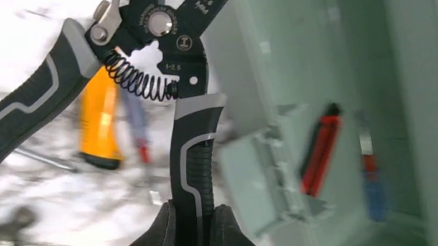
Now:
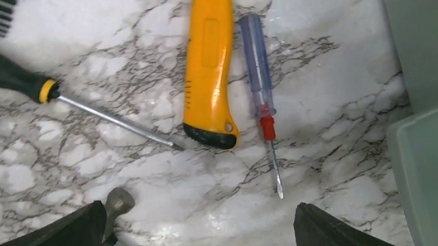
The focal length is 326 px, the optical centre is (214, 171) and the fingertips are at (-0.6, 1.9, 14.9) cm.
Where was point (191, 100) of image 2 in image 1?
[88, 135]
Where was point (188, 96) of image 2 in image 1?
[85, 132]
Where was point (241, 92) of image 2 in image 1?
[124, 128]
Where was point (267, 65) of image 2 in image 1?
[143, 110]
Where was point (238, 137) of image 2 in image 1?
[122, 161]
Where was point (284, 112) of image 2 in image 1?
[155, 142]
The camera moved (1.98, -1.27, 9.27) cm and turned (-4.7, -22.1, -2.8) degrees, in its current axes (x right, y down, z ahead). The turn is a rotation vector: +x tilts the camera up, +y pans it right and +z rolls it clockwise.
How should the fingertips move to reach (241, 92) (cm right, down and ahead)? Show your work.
Same point in image 1: (124, 128)
Lens distortion: small, but the shift is too small to rely on once the turn is undone
Estimated depth ≈ 23.7 cm
Right of the camera = (x - centre x) * depth / focal length = (241 - 214) * 23.7 / 326 = 2.0 cm
Down from the camera = (y - centre y) * depth / focal length = (92 - 171) * 23.7 / 326 = -5.7 cm
Offset = (right, down, depth) - fingertips = (2.0, -5.7, 23.7) - (-0.6, 1.9, 14.9) = (2.6, -7.6, 8.8) cm
Would closing now pinch that exact spot? no
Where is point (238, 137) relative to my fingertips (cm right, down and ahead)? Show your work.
Same point in image 1: (122, 161)
Lens distortion: small, but the shift is too small to rely on once the turn is undone
Estimated depth ≈ 22.7 cm
Right of the camera = (x - centre x) * depth / focal length = (238 - 214) * 22.7 / 326 = 1.7 cm
Down from the camera = (y - centre y) * depth / focal length = (137 - 171) * 22.7 / 326 = -2.4 cm
Offset = (right, down, depth) - fingertips = (1.7, -2.4, 22.7) - (-0.6, 1.9, 14.9) = (2.3, -4.3, 7.8) cm
Would closing now pinch that exact spot? no
